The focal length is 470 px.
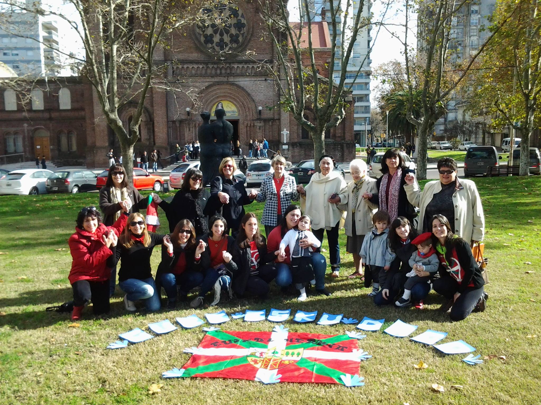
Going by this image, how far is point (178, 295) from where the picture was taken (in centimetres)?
631

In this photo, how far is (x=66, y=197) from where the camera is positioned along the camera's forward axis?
62.4 ft

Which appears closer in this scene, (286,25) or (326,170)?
(326,170)

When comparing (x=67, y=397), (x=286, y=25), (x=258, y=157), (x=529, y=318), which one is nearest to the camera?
(x=67, y=397)

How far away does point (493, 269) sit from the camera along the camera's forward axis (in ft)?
24.3

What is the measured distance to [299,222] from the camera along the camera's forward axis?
628 centimetres

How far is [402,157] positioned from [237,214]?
97.6 inches

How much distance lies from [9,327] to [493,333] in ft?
17.5

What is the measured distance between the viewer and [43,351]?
15.5ft

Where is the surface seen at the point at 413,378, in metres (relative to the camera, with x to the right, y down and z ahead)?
(1.21, 1.50, 4.01)

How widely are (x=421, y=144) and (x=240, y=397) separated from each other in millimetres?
19208

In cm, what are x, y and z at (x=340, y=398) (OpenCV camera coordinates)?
(55, 156, 373)

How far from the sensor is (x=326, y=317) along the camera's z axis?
546 centimetres

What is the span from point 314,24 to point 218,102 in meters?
14.0

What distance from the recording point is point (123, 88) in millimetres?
33656

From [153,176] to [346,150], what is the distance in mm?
18721

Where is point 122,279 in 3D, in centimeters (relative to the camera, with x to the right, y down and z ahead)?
(-185, 96, 589)

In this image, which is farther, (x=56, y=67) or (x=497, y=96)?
(x=497, y=96)

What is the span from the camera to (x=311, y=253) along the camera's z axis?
20.9 ft

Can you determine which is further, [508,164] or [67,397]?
[508,164]

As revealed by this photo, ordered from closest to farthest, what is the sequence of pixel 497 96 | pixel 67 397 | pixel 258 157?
pixel 67 397, pixel 497 96, pixel 258 157

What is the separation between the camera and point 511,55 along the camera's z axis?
21.7 m

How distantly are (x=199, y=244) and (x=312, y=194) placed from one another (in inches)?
78.1
